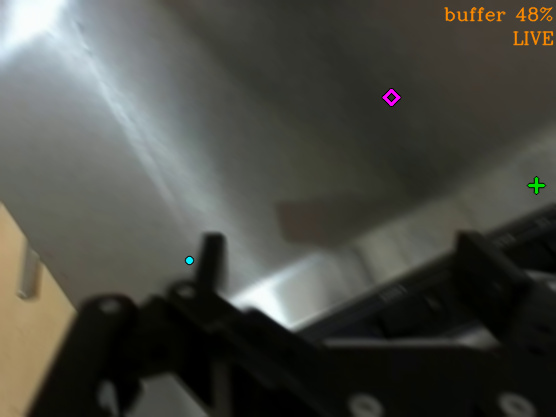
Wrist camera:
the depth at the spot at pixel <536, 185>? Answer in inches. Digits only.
6.8
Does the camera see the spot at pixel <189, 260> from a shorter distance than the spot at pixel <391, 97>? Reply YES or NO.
NO.
